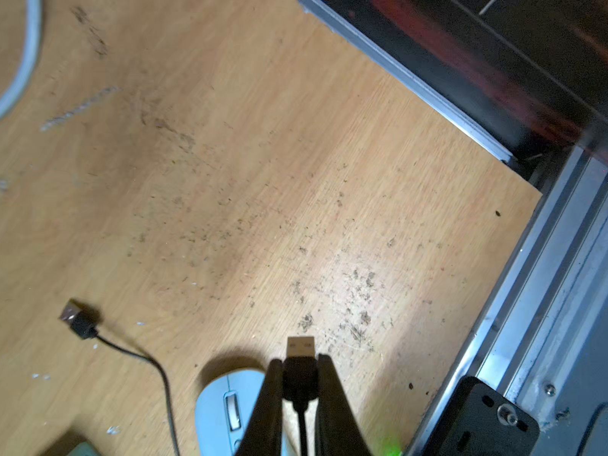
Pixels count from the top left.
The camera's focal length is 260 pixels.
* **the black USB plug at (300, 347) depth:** 97 mm
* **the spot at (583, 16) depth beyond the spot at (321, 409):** 88 mm
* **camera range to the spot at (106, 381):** 184 mm
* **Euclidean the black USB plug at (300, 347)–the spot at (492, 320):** 209 mm
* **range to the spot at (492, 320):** 226 mm
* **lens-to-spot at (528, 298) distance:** 230 mm
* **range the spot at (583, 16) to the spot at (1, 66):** 396 mm
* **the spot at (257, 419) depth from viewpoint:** 72 mm
